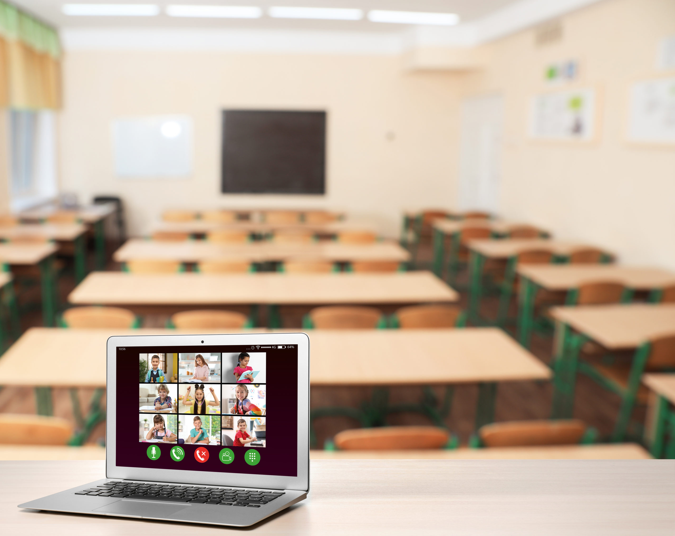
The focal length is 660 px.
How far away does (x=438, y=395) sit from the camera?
4430mm

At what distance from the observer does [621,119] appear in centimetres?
604

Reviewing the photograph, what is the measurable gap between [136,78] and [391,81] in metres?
3.99

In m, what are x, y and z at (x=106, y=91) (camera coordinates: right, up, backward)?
(-3.57, 2.73, -10.16)

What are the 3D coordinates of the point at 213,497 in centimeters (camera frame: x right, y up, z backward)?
(-18, -33, -93)

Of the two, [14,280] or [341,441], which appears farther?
[14,280]

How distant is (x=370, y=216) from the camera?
10.9 meters

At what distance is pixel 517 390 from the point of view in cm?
460

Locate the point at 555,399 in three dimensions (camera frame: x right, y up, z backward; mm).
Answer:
(1310, -791, -3941)

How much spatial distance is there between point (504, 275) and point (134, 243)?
345 centimetres

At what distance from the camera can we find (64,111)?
10.1m

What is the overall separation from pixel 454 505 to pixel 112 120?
1037 centimetres

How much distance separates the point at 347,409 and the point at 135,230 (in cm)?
748

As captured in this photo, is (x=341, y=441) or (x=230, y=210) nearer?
(x=341, y=441)

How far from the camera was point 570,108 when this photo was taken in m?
6.99

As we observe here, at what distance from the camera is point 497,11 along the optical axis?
8281mm

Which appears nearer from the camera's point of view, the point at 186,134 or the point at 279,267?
the point at 279,267

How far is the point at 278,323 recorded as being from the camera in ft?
14.5

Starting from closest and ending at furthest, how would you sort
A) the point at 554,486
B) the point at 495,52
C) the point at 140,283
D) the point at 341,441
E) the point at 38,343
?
the point at 554,486, the point at 341,441, the point at 38,343, the point at 140,283, the point at 495,52

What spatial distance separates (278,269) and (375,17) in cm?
417

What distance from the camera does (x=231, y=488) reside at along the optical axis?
0.96 meters

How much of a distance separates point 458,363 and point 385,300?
1225 millimetres

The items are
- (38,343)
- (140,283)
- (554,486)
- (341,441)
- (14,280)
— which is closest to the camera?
(554,486)
